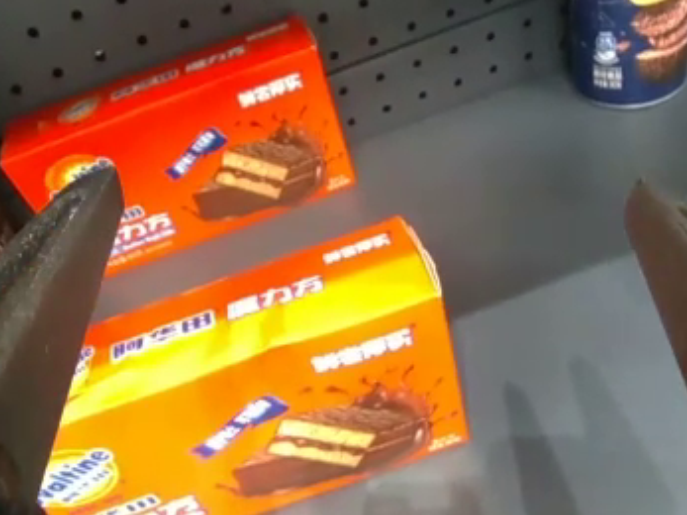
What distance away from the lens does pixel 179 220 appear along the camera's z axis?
384mm

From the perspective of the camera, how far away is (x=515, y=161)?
0.390 metres

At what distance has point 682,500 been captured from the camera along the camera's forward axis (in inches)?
9.83

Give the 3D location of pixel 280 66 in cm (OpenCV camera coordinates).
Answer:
(-3.2, -9.9, 33.1)

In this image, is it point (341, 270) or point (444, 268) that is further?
point (444, 268)

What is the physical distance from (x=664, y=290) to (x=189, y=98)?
26.9 cm

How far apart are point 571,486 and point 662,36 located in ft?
0.821

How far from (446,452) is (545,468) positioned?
4.0cm

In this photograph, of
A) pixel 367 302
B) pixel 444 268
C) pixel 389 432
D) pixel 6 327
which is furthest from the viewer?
pixel 444 268

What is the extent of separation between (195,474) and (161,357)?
6.0 cm

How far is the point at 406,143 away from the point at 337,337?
23.6 centimetres

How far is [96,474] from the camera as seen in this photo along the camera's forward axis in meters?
0.224

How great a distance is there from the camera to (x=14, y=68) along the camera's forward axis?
33.7 cm

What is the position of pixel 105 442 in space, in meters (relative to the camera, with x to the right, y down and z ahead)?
(-0.078, 0.061, 0.214)

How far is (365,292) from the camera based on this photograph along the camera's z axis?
21.2cm

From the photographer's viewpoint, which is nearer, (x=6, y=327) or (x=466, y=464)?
(x=6, y=327)

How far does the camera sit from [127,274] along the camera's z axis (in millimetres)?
397

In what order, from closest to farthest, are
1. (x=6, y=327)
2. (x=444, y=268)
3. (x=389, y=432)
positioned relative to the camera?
(x=6, y=327) → (x=389, y=432) → (x=444, y=268)

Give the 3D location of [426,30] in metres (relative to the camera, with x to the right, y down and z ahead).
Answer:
(0.050, -0.137, 0.389)

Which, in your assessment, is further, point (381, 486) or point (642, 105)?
point (642, 105)

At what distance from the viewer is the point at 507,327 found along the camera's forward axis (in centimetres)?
31.3

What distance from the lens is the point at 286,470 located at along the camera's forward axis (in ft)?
0.846

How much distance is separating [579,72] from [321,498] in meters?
0.291
